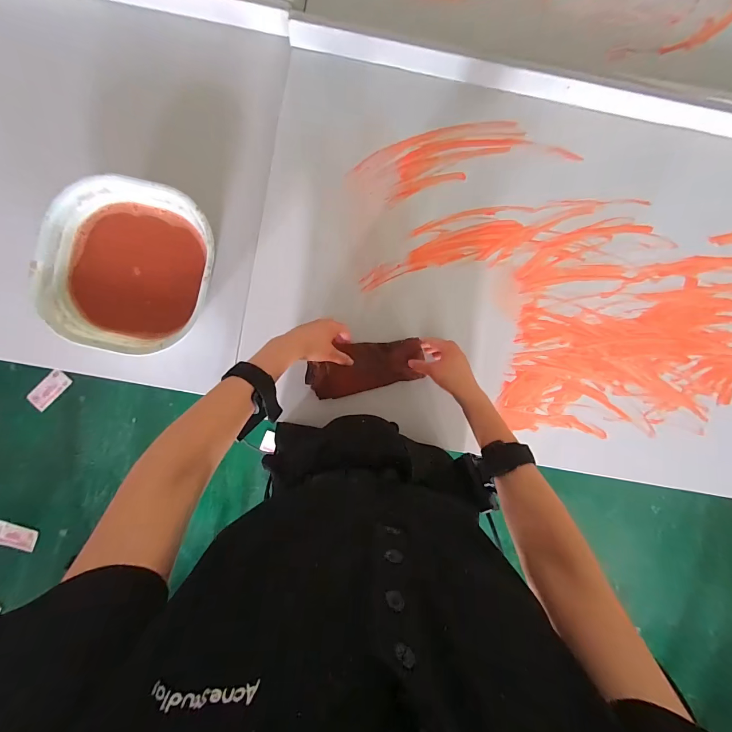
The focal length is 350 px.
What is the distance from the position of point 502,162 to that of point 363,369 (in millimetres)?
420

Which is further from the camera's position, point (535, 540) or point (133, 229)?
point (133, 229)

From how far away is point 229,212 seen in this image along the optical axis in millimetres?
564

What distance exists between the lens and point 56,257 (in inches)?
19.30

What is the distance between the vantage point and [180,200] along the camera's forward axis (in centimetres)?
49.3

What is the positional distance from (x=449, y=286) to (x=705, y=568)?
1.590m

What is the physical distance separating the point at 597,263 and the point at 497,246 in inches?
6.93

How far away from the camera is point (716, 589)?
1.276m

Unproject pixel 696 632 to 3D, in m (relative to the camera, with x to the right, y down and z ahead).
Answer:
(1.230, 0.992, 1.301)

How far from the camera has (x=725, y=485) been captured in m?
0.605

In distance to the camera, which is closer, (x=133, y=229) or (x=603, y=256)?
(x=133, y=229)

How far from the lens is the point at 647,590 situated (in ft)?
4.421

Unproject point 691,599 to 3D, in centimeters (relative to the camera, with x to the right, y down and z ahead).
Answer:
(121.4, 87.2, 130.4)

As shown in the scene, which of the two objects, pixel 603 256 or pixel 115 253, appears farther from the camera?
pixel 603 256

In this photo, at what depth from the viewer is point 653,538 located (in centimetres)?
133.6

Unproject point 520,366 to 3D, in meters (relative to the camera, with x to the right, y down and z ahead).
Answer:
(0.259, 0.000, 0.587)

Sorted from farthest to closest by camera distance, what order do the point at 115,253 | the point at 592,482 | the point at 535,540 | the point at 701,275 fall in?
the point at 592,482
the point at 701,275
the point at 115,253
the point at 535,540

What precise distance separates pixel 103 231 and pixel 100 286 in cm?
8.0

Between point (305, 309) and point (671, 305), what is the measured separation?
2.033ft

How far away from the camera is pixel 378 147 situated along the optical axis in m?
0.563

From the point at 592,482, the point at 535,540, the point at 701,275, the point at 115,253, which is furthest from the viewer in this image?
the point at 592,482

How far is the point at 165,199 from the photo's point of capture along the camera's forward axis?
494 millimetres

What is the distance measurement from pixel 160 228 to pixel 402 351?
411 millimetres
